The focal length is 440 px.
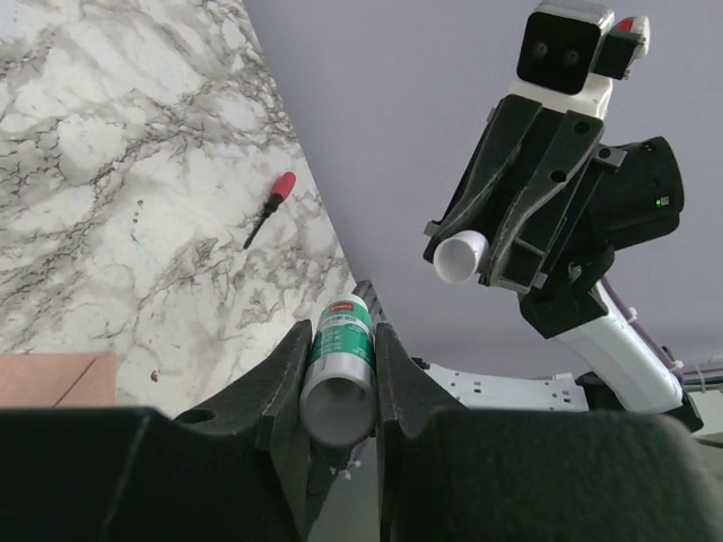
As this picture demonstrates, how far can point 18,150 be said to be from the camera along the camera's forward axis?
311 mm

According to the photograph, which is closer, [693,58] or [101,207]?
[101,207]

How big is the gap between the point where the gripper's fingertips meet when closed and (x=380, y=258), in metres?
0.672

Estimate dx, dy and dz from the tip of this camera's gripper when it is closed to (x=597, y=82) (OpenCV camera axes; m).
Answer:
(0.143, -0.132, 0.108)

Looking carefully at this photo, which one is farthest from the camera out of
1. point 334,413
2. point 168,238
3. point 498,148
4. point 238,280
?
point 238,280

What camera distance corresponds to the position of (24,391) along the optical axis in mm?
279

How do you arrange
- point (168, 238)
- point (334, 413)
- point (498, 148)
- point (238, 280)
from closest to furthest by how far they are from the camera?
point (334, 413) → point (498, 148) → point (168, 238) → point (238, 280)

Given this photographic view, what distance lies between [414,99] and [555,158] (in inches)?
19.55

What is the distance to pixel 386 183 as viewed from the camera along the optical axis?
749mm

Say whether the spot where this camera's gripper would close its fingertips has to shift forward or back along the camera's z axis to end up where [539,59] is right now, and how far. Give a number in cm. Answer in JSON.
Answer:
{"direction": "forward", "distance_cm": 10.9}

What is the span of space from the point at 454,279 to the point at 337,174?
1.976 feet

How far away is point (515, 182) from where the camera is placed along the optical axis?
0.242 metres

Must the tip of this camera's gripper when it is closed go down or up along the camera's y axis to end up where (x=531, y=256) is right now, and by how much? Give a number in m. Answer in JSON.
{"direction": "up", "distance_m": 0.030}

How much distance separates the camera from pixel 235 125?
568 millimetres

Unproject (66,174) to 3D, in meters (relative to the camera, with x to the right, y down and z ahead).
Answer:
(-0.232, -0.079, 0.339)

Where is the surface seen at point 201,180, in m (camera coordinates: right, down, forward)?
(-0.180, -0.106, 0.484)

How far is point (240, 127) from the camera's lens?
575mm

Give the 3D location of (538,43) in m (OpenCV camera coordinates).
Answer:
(0.100, -0.134, 0.253)

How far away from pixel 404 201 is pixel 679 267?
0.445m

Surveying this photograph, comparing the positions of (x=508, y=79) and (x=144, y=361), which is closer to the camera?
(x=144, y=361)

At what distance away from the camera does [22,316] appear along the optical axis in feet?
0.950

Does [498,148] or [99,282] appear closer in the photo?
[498,148]

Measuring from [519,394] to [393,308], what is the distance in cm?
37.8

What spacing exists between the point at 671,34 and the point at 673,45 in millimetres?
14

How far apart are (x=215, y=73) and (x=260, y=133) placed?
97mm

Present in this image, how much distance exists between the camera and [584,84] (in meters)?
0.253

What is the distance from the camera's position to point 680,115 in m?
0.598
